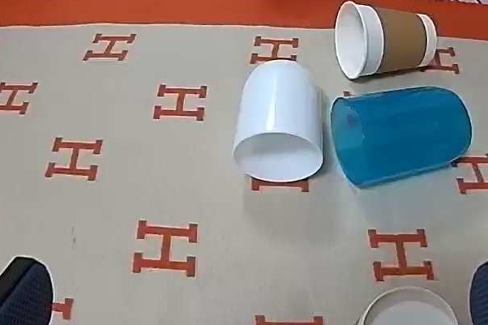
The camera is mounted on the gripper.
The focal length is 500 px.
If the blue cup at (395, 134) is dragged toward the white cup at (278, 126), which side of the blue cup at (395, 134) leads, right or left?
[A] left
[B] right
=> A
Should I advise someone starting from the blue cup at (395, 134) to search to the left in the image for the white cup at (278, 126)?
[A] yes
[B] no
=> A
